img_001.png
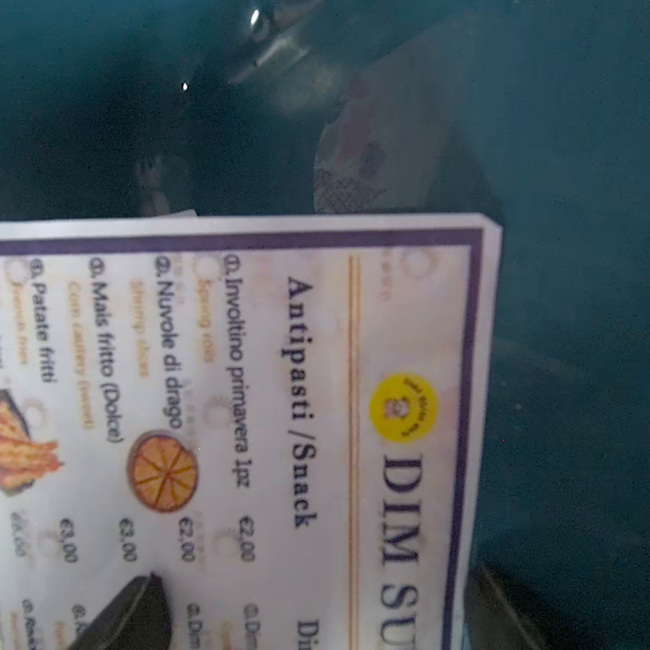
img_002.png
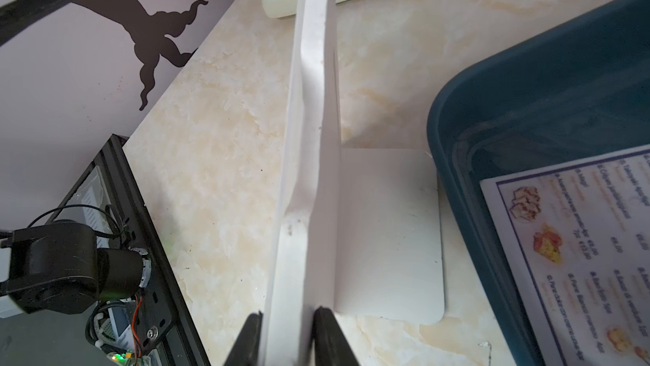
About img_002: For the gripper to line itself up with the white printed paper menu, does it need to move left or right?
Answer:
right
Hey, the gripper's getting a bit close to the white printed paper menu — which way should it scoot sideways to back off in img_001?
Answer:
right
